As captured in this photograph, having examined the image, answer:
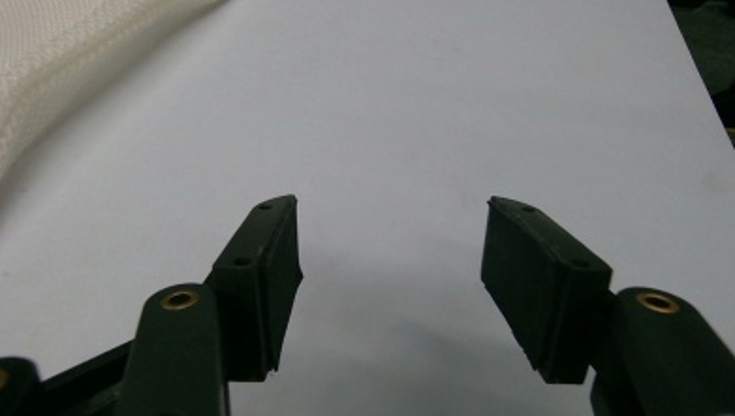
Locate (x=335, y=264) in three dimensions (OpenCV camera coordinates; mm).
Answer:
(-11, 19, 139)

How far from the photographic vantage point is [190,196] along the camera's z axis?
0.160m

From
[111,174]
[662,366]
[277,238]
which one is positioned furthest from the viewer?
[111,174]

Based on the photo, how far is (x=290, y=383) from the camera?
0.114m

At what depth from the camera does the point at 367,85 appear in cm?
20.6

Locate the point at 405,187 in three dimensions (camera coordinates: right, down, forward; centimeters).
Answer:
(1.5, -0.8, 16.1)

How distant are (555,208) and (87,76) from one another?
9.02 inches

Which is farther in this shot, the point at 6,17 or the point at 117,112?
the point at 6,17

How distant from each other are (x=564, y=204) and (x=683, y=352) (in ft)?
0.341

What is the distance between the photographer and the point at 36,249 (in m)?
0.146

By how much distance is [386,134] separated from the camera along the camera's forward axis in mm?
182

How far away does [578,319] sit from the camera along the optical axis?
72 millimetres

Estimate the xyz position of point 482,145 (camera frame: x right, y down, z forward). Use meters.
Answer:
(0.049, -0.026, 0.176)

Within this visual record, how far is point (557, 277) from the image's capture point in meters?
0.072

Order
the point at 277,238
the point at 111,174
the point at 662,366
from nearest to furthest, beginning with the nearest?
the point at 662,366, the point at 277,238, the point at 111,174

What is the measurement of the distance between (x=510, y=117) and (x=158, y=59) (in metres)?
0.193

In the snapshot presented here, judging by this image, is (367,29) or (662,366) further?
(367,29)

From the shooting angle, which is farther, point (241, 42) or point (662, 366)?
point (241, 42)

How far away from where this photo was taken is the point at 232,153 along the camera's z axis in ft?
0.579

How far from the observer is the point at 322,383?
0.114m

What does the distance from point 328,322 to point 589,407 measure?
0.075 m

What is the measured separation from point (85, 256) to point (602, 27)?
28.3 cm

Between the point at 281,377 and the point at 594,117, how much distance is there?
171 mm
